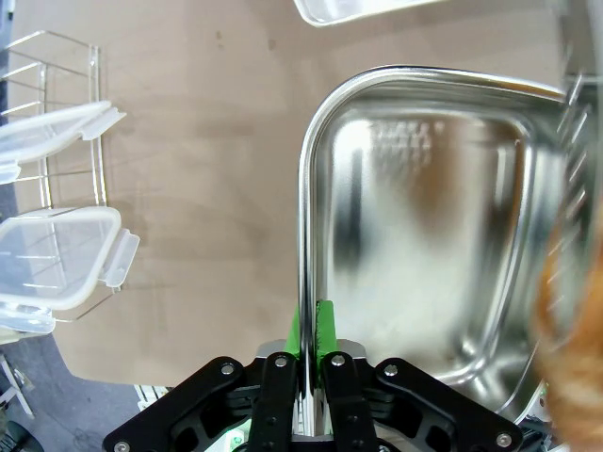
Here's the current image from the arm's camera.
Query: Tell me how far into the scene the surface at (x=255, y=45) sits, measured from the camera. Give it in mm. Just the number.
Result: 325
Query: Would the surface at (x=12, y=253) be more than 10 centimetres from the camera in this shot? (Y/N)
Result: Y
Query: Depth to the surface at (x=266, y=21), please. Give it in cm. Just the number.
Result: 31.9
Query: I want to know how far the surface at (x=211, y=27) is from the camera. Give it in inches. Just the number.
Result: 12.5
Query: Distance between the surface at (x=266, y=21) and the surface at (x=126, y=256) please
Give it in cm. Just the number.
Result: 27.7
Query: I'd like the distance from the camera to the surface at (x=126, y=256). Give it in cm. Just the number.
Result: 28.0
